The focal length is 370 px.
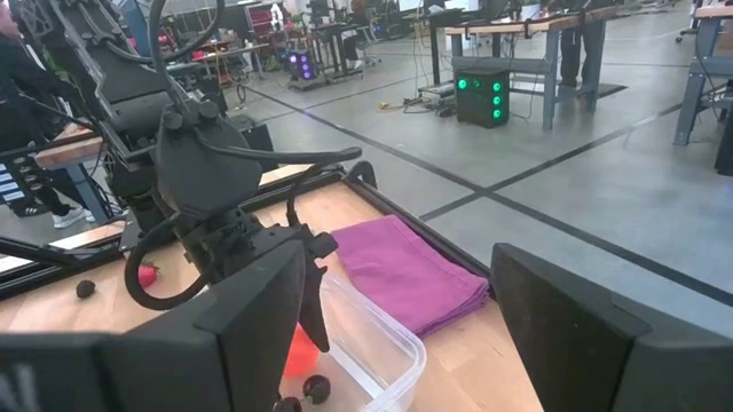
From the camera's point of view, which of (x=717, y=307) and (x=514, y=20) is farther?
(x=514, y=20)

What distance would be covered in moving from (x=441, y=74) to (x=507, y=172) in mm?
2586

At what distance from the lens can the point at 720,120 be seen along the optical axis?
2.546 m

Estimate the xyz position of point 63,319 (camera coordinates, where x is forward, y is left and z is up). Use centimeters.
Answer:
(52.9, 43.4, -16.9)

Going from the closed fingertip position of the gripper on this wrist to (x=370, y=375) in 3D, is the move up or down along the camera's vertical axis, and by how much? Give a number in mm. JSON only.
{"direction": "down", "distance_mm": 152}

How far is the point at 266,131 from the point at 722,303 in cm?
244.4

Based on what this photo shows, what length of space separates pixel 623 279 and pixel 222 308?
6.193 ft

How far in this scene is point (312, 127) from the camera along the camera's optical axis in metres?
4.278

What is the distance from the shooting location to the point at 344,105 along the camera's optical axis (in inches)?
194.56

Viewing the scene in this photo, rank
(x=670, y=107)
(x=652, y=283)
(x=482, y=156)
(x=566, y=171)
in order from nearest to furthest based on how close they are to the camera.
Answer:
(x=652, y=283) → (x=566, y=171) → (x=482, y=156) → (x=670, y=107)

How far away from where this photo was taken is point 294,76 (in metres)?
5.751

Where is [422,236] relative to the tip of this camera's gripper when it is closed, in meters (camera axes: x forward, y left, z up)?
(0.423, -0.071, -0.029)

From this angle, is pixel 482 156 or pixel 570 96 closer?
pixel 482 156

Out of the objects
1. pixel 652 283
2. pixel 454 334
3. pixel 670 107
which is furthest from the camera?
pixel 670 107

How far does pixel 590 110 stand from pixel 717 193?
1590 mm

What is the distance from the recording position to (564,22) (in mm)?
2810

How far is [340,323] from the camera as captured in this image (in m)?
0.427

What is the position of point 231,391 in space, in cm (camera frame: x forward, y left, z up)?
(6.4, 2.3, -3.3)

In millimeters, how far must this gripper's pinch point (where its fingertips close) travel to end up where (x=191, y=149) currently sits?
188

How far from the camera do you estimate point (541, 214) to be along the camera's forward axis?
6.801 ft

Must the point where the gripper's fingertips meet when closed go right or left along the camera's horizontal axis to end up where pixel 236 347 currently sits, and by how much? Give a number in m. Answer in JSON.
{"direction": "left", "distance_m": 0.033}

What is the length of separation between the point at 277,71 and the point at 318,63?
895 mm

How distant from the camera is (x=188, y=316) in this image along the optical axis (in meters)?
0.065

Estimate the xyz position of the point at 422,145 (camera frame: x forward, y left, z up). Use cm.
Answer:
(327.7, -50.4, 50.2)

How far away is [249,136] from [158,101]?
2.228 metres

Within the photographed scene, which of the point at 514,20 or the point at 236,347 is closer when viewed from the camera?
the point at 236,347

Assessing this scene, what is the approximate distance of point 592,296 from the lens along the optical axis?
0.236ft
